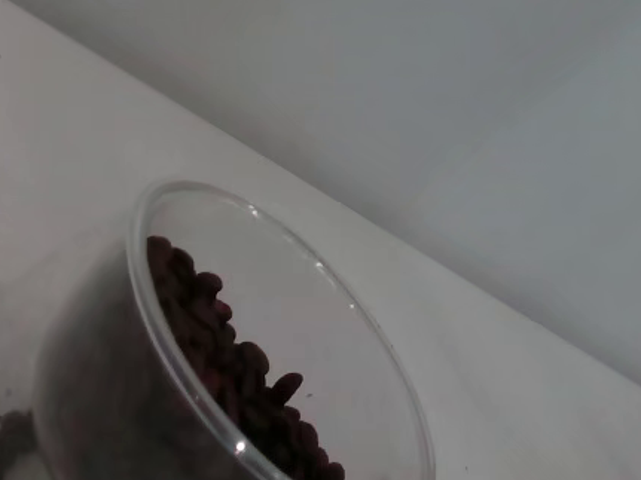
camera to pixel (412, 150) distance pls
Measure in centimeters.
53.8 cm.
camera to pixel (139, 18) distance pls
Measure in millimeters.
414 mm.
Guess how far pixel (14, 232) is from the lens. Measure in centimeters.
27.5 cm.
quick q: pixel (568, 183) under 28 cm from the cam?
No.
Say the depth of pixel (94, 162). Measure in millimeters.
340 mm.
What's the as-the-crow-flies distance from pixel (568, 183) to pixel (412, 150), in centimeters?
13.1 cm.
